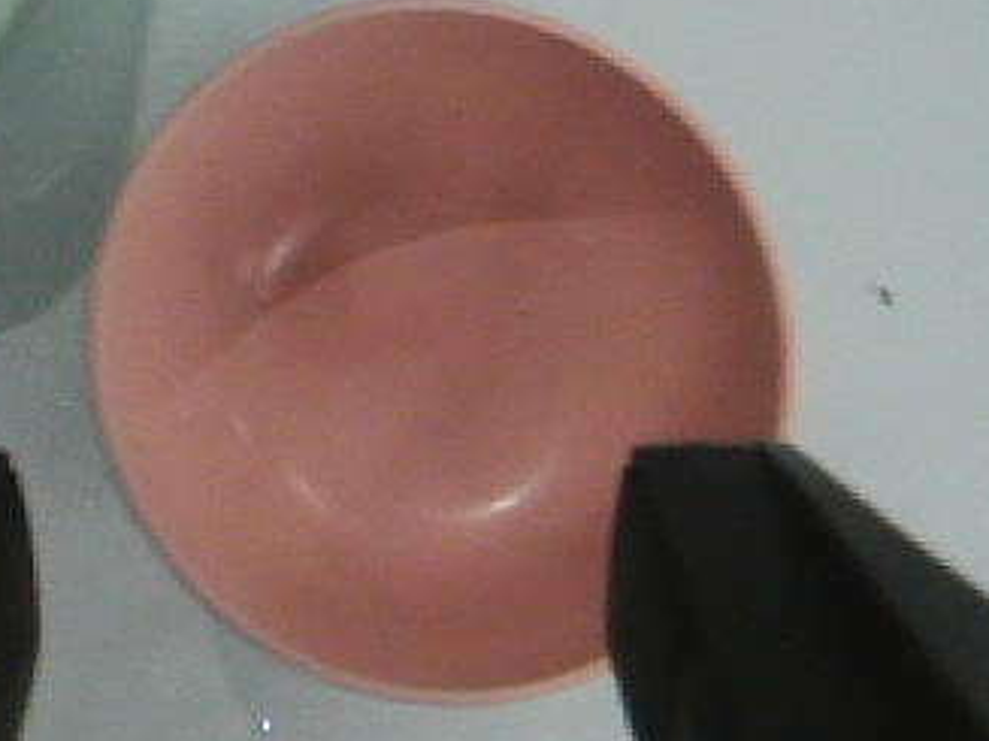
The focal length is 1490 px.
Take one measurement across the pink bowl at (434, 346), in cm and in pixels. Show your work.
Real size ≈ 13.2 cm
Edge pixels: (219, 608), (630, 69)
Apparent size = √((630 − 219)² + (608 − 69)²) = 678 px
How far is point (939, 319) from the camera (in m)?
0.337
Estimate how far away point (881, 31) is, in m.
0.353
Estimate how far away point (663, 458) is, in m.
0.108
